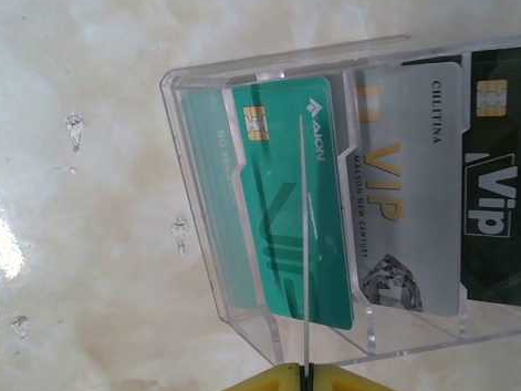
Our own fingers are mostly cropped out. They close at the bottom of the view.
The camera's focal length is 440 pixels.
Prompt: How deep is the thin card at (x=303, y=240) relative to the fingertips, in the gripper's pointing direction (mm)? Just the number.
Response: 59

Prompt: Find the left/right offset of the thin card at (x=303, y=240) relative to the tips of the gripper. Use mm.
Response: 1 left

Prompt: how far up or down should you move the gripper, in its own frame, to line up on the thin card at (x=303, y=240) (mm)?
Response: 4 up

